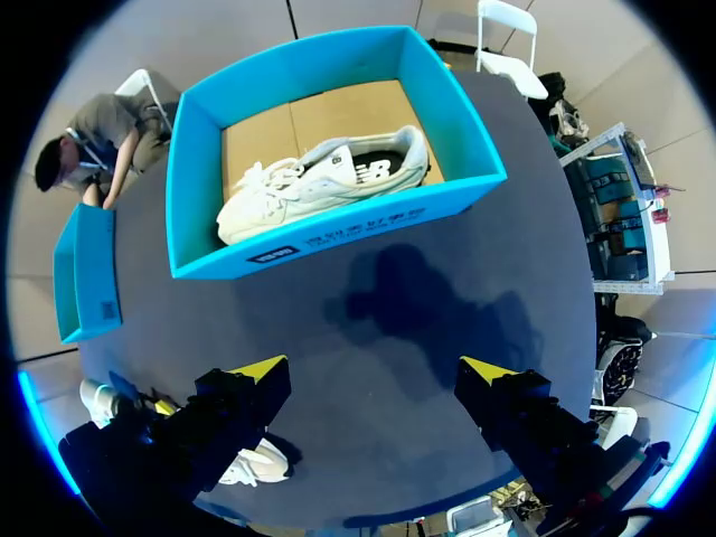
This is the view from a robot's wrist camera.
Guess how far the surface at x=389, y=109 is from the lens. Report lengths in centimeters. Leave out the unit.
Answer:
33.5
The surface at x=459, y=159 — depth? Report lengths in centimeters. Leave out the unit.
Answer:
27.1
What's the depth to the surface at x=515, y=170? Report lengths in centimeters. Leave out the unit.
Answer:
34.9
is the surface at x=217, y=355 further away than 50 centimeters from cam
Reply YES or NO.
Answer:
NO
